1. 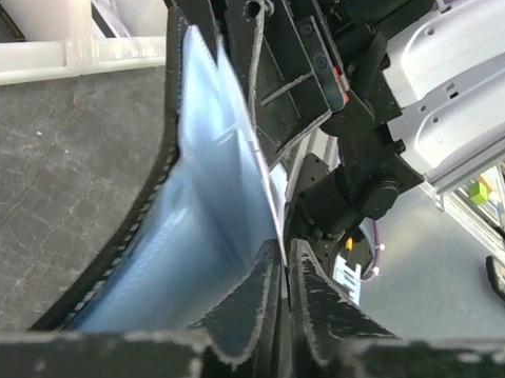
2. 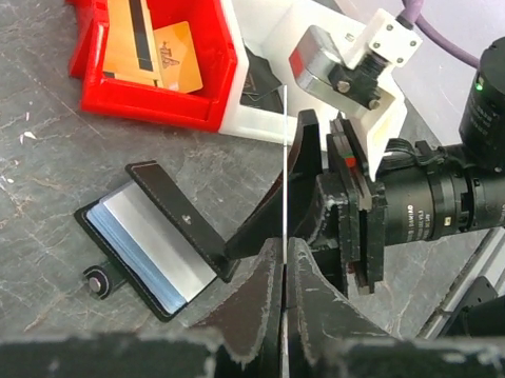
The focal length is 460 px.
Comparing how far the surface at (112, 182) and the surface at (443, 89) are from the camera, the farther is the surface at (443, 89).
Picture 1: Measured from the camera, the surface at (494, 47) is 12.6 in away.
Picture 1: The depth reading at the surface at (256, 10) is 8.4 in.
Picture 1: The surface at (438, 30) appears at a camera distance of 12.3 in.
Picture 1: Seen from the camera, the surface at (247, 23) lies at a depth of 8.2 in.
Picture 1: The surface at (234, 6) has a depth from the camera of 8.5 in.
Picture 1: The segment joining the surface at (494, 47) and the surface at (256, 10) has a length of 8.1 in.
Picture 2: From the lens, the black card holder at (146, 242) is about 14.0 in away.
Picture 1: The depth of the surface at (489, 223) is 35.2 in.
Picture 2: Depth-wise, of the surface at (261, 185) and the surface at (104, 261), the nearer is the surface at (104, 261).
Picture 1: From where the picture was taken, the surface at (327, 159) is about 24.9 in away.
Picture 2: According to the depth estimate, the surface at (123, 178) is 14.8 in from the camera.
